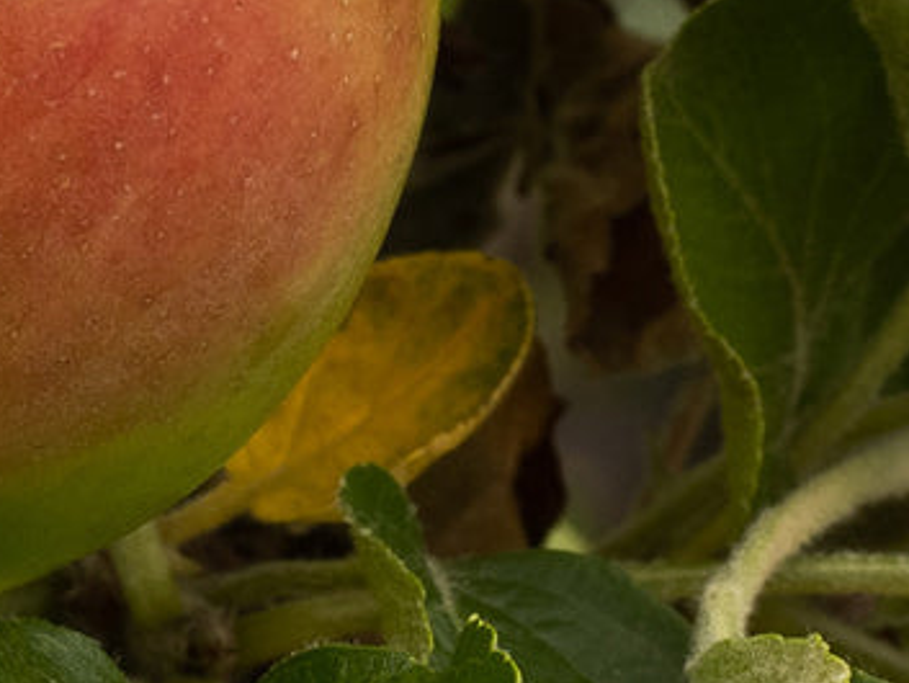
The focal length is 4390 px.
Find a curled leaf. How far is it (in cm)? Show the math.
Pixel: (382, 390)
Endpoints: (173, 537), (521, 277)
Apparent size = √((521 − 173)² + (537 − 277)²) = 434 px
Physical size ≈ 2.9 cm
Distance = focal length × physical size ÷ apparent size = 4390 × 2.9 ÷ 434 = 29.3 cm
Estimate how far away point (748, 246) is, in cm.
28.2
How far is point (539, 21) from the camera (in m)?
0.355
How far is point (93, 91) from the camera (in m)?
0.222
